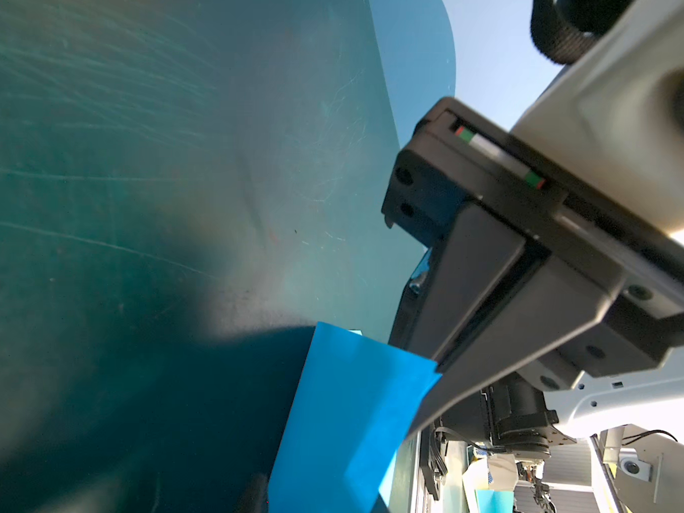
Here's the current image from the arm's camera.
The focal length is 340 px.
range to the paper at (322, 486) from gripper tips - 7mm
